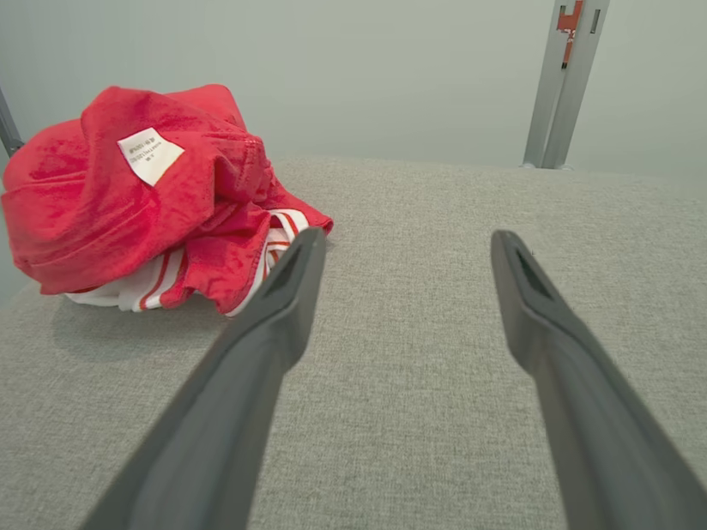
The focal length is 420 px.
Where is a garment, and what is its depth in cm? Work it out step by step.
Position in the image: (144, 198)
Edge pixels: (47, 293), (249, 133)
Span in pixels = √((249 - 47)² + (293 - 133)²) = 258 px
Physical span ≈ 13.5 cm
Depth = focal length × physical span / span in pixels = 420 × 13.5 / 258 = 22.0 cm
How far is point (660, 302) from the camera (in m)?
0.264
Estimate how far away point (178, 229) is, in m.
0.214
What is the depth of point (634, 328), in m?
0.246
